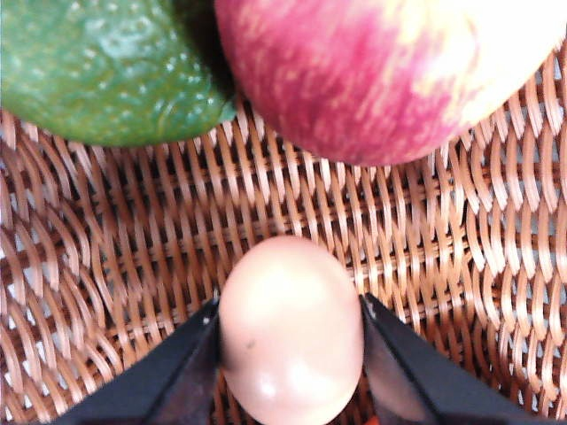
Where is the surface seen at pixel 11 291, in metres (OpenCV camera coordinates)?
(-0.079, 0.022, 0.113)

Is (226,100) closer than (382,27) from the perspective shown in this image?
No

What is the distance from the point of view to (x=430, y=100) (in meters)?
0.068

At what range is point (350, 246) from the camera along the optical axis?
5.58 inches

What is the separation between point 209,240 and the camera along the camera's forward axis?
0.139 m

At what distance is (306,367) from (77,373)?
80mm

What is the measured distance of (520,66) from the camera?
73 mm

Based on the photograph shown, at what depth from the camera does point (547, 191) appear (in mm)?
114

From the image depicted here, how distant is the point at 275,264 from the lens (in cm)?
10.7

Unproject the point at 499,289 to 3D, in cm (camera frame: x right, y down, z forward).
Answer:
(7.0, 2.7, 13.9)

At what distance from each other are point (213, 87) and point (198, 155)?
41mm

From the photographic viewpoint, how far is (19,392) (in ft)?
0.362

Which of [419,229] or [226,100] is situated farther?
[419,229]

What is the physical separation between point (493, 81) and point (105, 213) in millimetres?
118

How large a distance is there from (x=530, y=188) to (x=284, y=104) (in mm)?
83

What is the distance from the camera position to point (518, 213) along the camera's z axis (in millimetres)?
125

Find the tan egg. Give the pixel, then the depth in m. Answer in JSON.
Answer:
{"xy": [291, 328], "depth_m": 0.100}

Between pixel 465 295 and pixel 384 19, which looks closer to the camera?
pixel 384 19

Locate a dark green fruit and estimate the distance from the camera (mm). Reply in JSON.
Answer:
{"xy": [98, 72], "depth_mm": 83}
